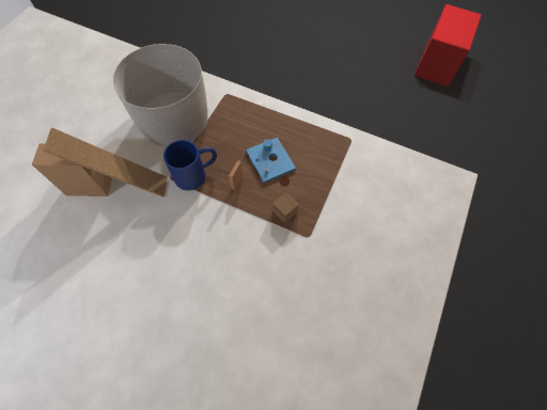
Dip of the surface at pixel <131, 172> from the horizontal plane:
46 degrees
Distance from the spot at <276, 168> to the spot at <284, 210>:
12.6 cm
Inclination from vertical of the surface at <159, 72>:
3 degrees
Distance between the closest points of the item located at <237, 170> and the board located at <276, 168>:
3.3 cm
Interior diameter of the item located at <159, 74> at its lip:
18.3 cm
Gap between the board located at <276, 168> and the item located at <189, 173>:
7.8 cm
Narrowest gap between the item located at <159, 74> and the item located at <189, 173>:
4.9 cm
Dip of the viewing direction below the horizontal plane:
64 degrees
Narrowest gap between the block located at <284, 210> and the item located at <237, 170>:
9.9 cm
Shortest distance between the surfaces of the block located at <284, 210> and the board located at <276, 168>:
5.9 cm
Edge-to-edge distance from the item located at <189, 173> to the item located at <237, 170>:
5.2 cm
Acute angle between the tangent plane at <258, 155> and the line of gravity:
88 degrees
